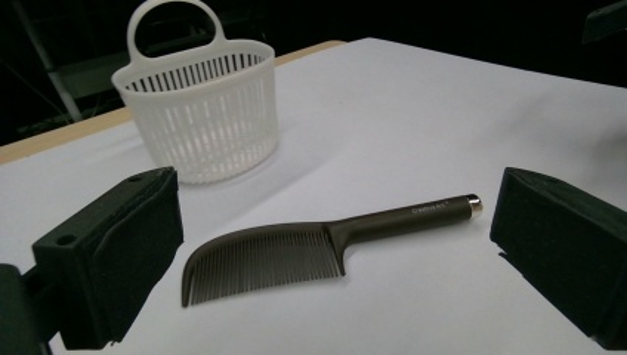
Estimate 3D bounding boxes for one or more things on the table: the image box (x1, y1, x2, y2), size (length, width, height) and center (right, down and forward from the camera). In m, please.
- black comb: [182, 195, 482, 308], [0.214, 0.044, 0.020], [0.018, 0.044, 0.227] m

